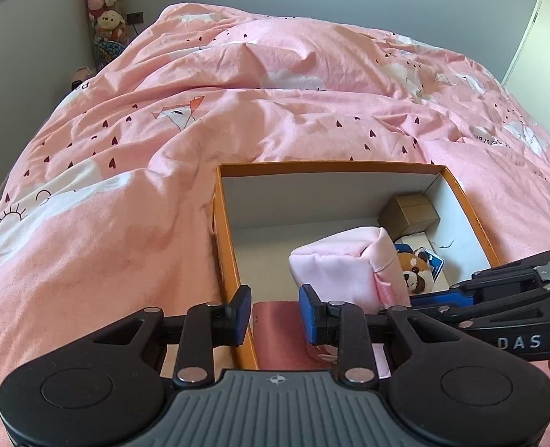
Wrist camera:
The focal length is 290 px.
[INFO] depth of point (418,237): 360 millimeters
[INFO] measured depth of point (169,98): 443 millimeters
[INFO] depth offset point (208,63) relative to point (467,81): -355 millimeters
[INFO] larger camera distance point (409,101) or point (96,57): Point (96,57)
